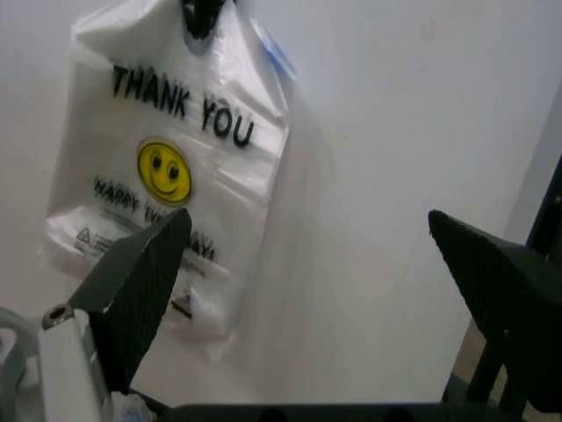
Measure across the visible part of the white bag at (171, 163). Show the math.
Actual span ≈ 30.1 cm
Opposite edges: (61, 148), (273, 178)
Apparent span = √((273 - 61)² + (178 - 148)²) = 214 px
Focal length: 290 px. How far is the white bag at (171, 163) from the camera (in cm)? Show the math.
Depth = focal length · actual span / apparent span = 290 · 30.1 / 214 = 40.8 cm
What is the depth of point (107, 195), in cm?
45.3
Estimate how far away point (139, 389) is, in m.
0.517
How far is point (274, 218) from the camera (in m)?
0.458
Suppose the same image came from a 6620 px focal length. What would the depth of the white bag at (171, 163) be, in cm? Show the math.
Depth = focal length · actual span / apparent span = 6620 · 30.1 / 214 = 931.1 cm
